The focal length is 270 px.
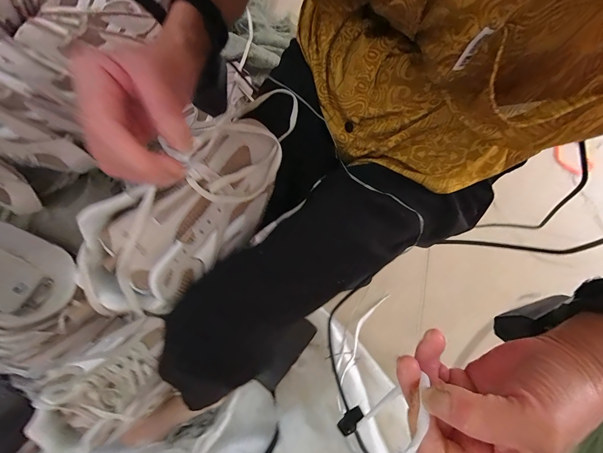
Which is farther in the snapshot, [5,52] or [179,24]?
[5,52]

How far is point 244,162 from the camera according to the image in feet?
0.949

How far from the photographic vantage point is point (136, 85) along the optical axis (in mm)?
161

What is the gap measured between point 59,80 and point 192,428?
662 mm

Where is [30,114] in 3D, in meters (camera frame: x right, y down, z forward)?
(-0.417, -0.172, 0.415)

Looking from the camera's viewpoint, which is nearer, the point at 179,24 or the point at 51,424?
the point at 179,24

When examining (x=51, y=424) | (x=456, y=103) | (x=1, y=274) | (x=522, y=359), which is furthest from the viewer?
(x=1, y=274)

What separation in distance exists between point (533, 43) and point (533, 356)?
0.627 feet

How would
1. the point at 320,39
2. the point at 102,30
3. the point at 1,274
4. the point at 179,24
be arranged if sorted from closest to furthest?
the point at 179,24 < the point at 320,39 < the point at 102,30 < the point at 1,274

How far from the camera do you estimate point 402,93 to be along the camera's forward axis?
0.271 metres

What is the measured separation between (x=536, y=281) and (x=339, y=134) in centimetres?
64.3

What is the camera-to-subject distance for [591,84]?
0.160m

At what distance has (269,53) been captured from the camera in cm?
65.2

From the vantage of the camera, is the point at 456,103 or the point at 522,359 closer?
the point at 522,359

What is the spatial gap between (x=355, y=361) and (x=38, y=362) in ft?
1.852

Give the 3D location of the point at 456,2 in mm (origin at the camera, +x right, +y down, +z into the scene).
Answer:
(95, -138, 166)

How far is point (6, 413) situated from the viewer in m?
0.577

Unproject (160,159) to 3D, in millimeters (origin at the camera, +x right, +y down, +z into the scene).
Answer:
(-89, -42, 170)

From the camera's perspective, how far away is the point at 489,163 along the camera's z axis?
27.9cm

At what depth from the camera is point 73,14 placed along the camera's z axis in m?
0.419

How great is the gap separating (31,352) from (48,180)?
0.996 feet

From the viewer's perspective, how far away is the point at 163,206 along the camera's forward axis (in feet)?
0.894

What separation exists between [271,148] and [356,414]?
28.8 centimetres
